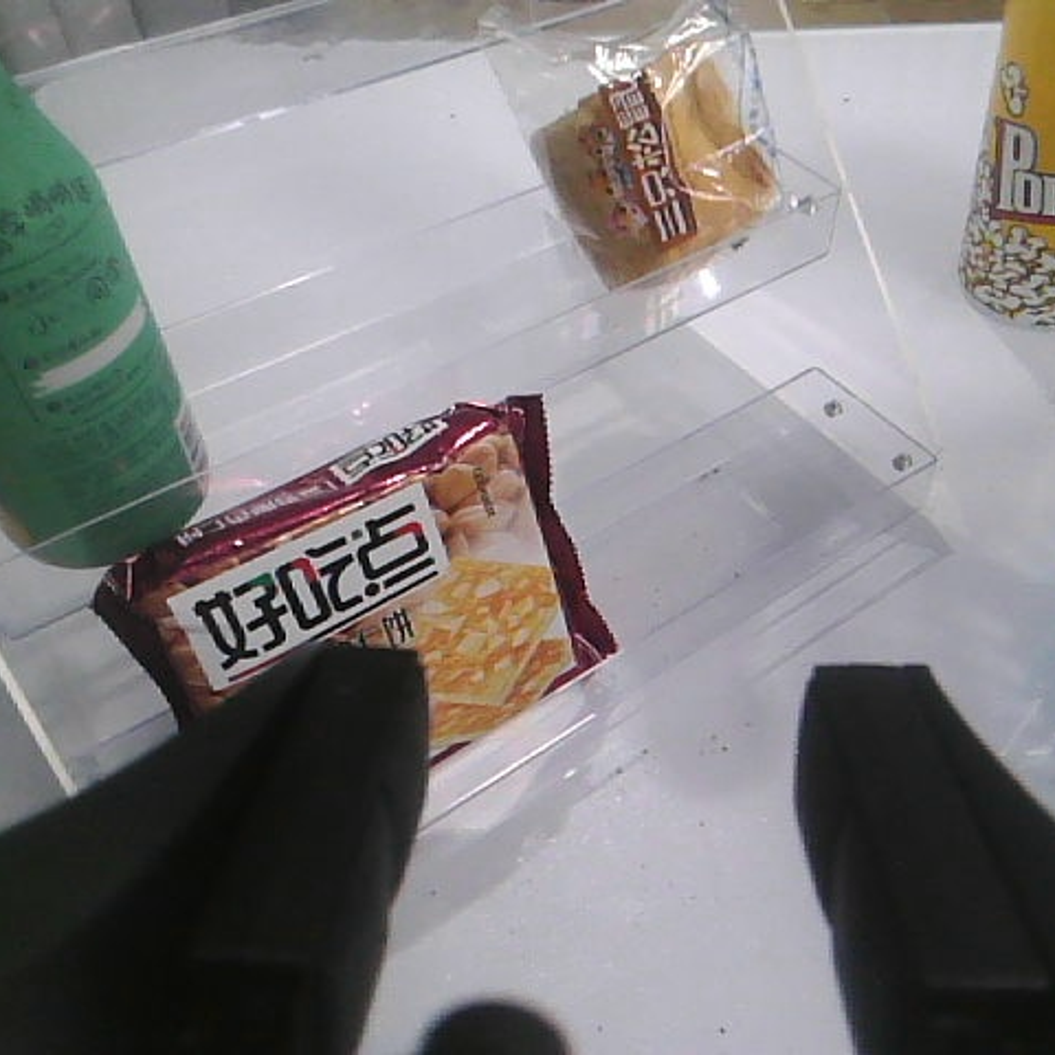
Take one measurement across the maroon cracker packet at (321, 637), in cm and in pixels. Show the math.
Real size ≈ 13.4 cm
Edges: (173, 708), (560, 524)
Apparent size = √((560 - 173)² + (708 - 524)²) = 429 px
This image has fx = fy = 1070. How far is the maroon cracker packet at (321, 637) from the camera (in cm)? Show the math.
Depth = focal length × real size / apparent size = 1070 × 13.4 / 429 = 33.4 cm
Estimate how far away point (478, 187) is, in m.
0.676
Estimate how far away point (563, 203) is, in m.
0.417
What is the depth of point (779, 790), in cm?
39.8
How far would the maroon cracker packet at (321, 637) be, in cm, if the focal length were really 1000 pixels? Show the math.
Depth = focal length × real size / apparent size = 1000 × 13.4 / 429 = 31.2 cm
